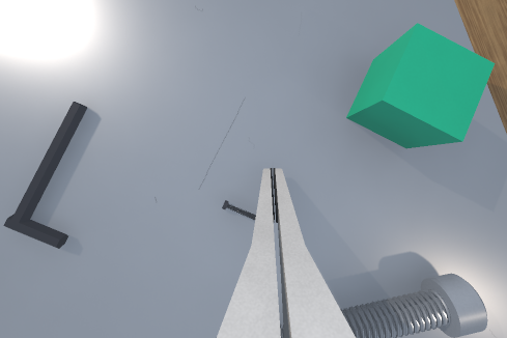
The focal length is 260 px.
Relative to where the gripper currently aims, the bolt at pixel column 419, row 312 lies 7 cm to the right and 5 cm down.
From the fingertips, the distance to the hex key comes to 11 cm.
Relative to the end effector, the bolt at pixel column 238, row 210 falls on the left.
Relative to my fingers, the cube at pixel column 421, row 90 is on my right.
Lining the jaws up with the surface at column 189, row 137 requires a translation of 4 cm to the left and 1 cm up.
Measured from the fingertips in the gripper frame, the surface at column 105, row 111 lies 9 cm to the left, 3 cm up and 2 cm forward.
